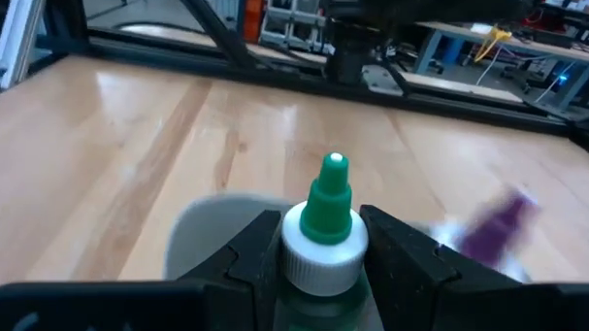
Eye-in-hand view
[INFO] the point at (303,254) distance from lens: 8.5 centimeters.
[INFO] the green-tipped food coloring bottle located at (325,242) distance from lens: 8.7 centimeters.
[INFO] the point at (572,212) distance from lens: 31.8 centimeters.
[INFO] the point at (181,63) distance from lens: 40.6 centimeters.
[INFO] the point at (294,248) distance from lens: 8.6 centimeters.
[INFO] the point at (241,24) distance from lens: 219.7 centimeters.
